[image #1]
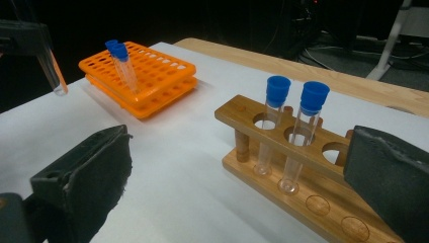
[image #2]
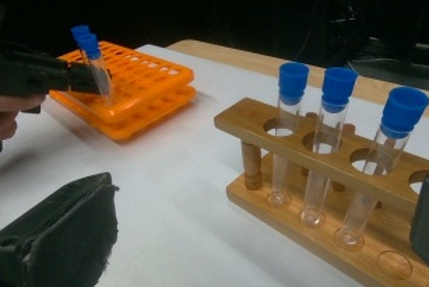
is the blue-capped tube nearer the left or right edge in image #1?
Right
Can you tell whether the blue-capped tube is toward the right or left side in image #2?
Right
